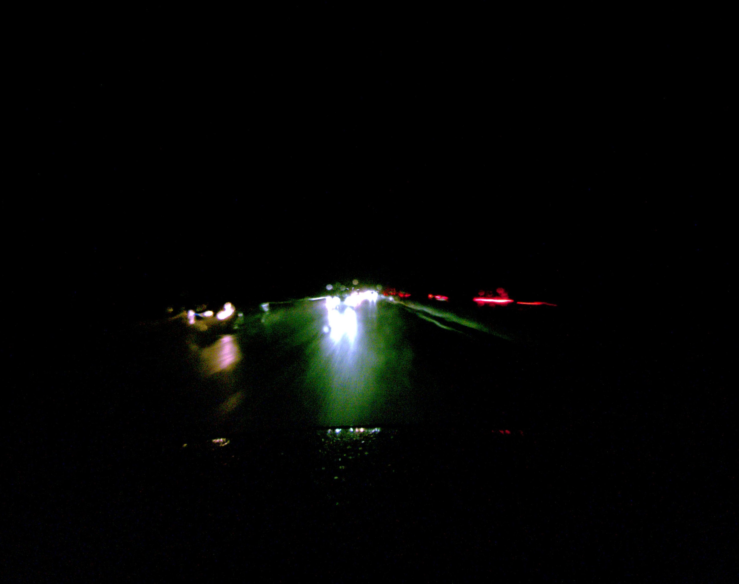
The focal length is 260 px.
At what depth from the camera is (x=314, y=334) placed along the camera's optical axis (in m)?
10.9

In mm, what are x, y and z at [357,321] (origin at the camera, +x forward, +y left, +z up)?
(15273, 814, -1543)

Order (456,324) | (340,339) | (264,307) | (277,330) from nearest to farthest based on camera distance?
(340,339) < (456,324) < (277,330) < (264,307)

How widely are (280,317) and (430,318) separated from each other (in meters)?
11.2

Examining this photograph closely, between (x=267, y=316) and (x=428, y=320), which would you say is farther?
(x=267, y=316)

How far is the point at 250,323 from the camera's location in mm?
13910

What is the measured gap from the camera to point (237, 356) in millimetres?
7382

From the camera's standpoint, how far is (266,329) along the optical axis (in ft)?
41.9

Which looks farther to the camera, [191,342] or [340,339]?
[191,342]

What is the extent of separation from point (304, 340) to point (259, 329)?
14.8 feet

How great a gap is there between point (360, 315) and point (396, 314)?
2584 millimetres

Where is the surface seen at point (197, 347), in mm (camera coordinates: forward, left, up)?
(8885, 5932, -1797)

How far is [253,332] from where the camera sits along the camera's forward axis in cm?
1172

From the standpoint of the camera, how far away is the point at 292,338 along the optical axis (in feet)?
33.1

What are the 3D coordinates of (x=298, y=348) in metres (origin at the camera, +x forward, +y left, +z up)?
(8.22, 2.31, -1.68)

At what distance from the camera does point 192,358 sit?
734 cm

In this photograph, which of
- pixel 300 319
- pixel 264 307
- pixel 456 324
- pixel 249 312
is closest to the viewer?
pixel 456 324

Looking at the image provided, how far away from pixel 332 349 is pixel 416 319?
335 inches

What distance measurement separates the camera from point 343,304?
28.8 m

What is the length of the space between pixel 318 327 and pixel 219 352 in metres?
5.44

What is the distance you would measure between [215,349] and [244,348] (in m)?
0.89

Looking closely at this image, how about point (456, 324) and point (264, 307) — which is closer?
point (456, 324)

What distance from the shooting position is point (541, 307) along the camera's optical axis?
18.3m
